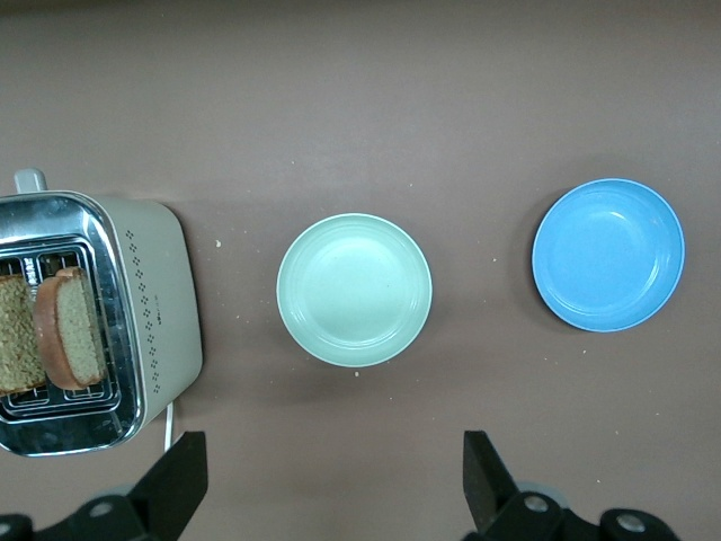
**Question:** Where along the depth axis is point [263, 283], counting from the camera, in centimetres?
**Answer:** ~58.4 centimetres

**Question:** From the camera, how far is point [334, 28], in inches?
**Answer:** ~21.6 inches

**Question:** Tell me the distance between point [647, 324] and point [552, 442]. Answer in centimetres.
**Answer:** ~20.9 centimetres

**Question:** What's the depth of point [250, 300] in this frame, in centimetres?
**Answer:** ~58.6 centimetres

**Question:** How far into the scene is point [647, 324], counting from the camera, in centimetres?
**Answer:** ~59.1 centimetres

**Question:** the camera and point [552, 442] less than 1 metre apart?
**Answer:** yes

